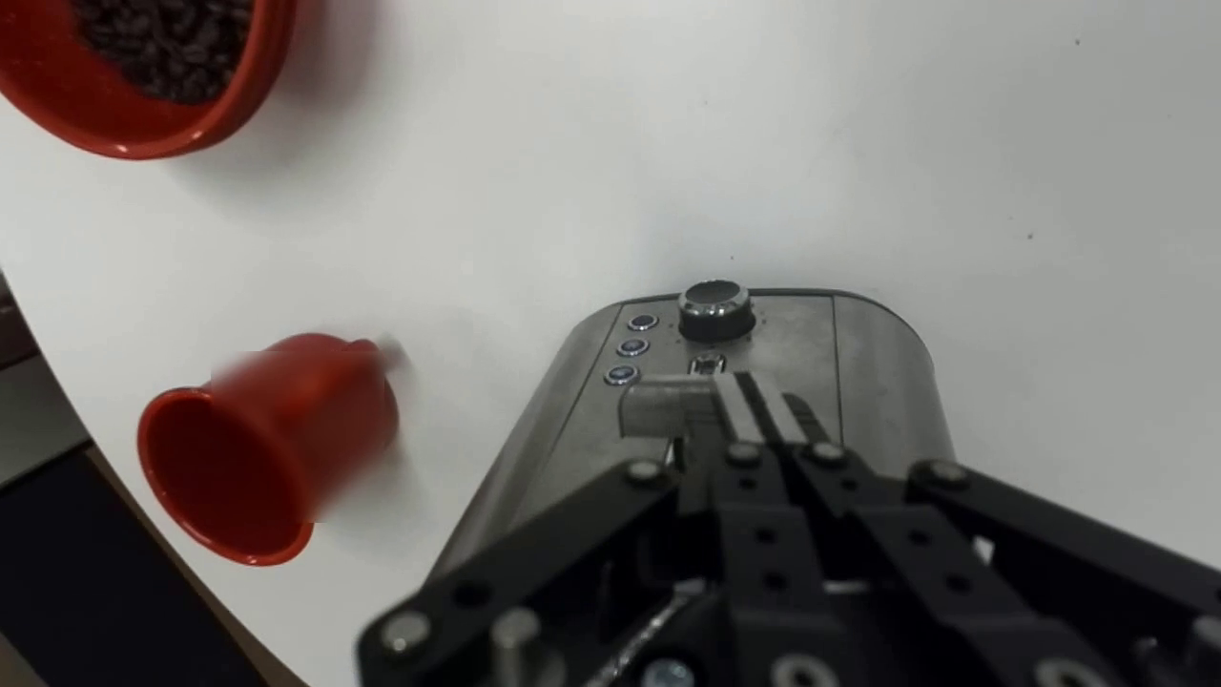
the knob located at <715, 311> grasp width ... 2.5 cm
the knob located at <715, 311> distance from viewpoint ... 24.4 cm
